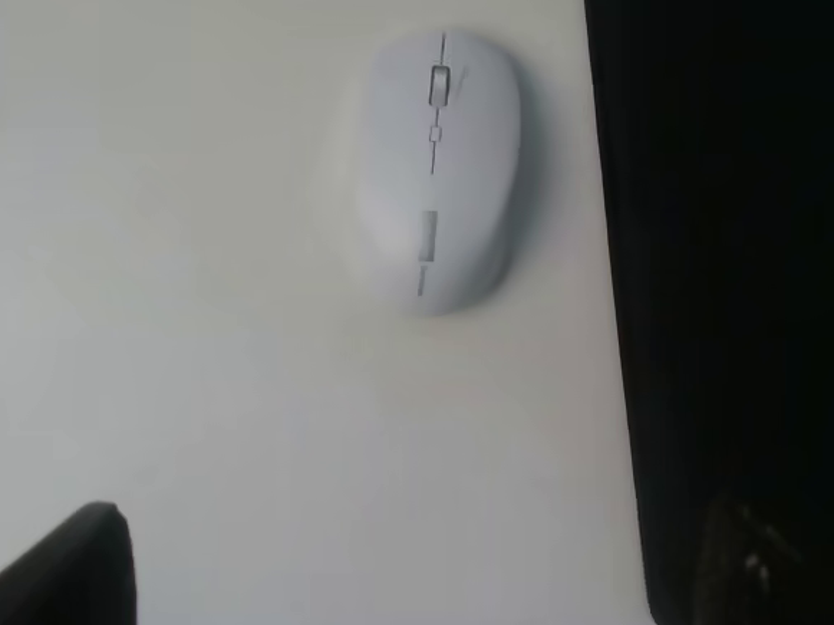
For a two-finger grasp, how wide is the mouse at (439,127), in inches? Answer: 2.2
